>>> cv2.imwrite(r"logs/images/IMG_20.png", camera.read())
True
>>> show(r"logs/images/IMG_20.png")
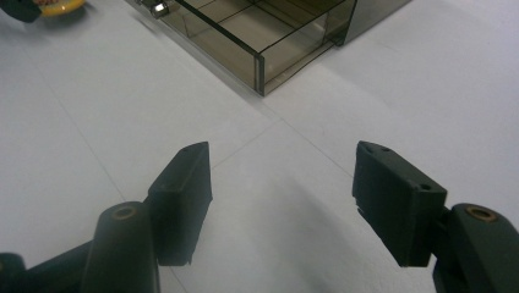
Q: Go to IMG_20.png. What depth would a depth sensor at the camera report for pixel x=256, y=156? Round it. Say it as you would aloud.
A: six inches
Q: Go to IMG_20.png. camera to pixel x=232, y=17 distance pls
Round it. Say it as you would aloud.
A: eight inches
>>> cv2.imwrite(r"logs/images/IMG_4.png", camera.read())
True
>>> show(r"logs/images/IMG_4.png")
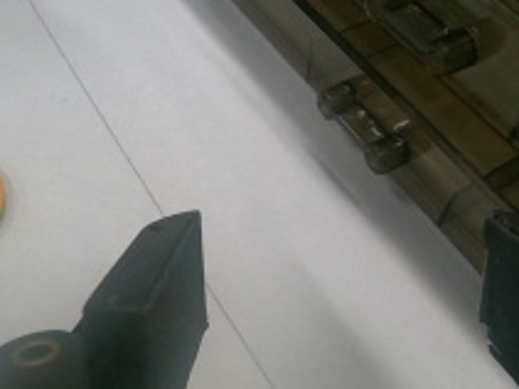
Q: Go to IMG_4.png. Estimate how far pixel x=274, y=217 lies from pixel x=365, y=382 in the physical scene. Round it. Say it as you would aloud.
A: two inches
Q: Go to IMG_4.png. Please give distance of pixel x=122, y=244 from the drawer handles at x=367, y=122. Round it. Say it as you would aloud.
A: three inches
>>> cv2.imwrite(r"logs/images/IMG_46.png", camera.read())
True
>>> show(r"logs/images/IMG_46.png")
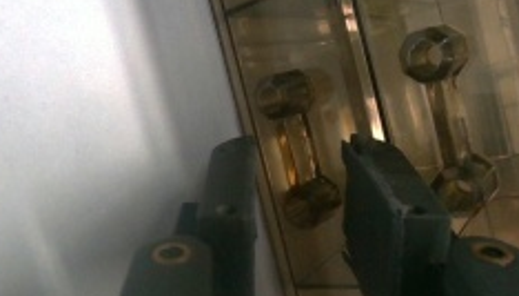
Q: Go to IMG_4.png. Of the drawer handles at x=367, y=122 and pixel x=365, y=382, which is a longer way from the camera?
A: the drawer handles at x=367, y=122
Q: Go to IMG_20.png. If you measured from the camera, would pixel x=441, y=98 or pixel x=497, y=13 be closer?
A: pixel x=441, y=98
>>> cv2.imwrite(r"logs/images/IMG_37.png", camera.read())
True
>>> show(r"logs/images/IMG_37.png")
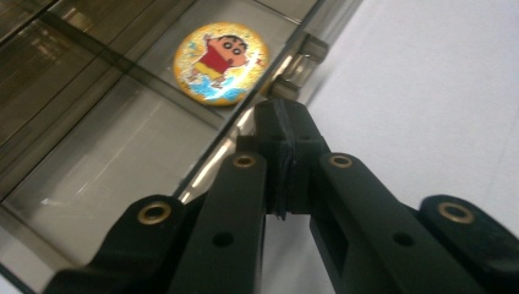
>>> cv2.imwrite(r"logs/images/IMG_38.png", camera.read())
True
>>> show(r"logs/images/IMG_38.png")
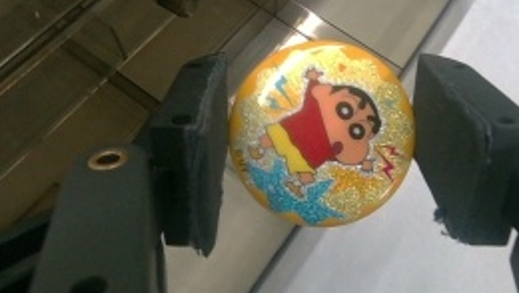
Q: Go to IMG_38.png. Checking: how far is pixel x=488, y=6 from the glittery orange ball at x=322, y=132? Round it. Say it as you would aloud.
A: seven inches
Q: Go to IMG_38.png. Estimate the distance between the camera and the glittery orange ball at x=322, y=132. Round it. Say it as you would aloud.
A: four inches
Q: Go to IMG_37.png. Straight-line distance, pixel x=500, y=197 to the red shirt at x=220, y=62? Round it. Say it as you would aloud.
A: five inches
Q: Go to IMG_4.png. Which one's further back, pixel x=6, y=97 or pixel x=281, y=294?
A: pixel x=6, y=97
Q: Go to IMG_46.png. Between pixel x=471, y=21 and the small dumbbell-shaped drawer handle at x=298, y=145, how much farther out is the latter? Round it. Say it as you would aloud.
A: one inch
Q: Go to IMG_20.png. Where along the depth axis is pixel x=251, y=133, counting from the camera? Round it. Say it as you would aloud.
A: six inches
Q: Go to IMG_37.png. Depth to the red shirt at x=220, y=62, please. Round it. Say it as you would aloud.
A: five inches
